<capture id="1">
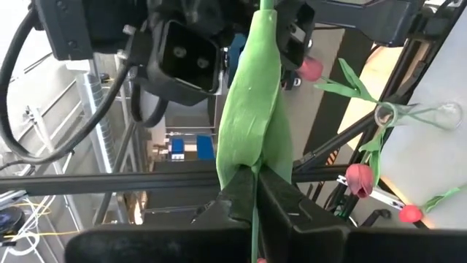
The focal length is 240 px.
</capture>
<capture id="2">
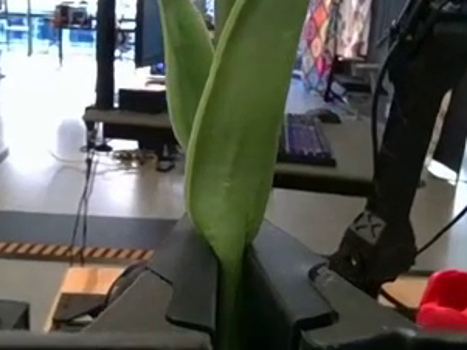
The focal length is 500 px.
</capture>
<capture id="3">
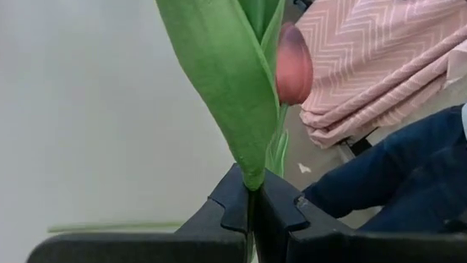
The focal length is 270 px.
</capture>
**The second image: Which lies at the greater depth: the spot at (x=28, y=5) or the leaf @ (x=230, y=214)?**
spot at (x=28, y=5)

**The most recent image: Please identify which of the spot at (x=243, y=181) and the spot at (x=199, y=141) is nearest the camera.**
spot at (x=243, y=181)

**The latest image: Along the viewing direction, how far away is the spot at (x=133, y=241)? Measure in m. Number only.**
0.034

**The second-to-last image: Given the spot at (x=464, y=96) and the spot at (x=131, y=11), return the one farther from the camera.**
spot at (x=464, y=96)

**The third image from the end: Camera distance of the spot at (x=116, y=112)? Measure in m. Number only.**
4.686

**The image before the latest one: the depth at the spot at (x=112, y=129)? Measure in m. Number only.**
1.159

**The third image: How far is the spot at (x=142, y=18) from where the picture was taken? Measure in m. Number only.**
0.558

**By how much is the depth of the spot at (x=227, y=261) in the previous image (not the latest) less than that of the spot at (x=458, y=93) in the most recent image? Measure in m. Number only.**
1.445

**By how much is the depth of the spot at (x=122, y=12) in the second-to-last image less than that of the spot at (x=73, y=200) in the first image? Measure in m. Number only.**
2.213

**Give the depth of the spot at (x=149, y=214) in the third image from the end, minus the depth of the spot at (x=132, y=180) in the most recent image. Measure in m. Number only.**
1.918

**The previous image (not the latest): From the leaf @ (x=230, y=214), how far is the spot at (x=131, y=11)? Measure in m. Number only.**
1.155

